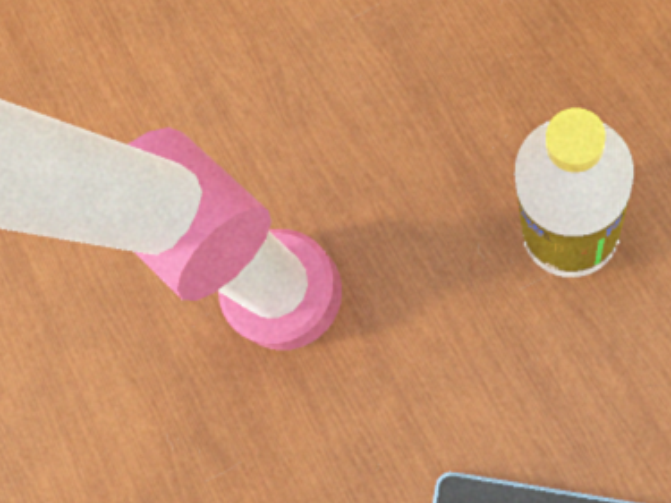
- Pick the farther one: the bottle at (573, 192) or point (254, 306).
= point (254, 306)
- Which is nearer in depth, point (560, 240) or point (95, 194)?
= point (95, 194)
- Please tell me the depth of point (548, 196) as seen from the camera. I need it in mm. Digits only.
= 501
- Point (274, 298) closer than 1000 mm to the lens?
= yes
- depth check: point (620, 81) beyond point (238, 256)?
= yes
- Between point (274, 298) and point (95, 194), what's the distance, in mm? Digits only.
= 220
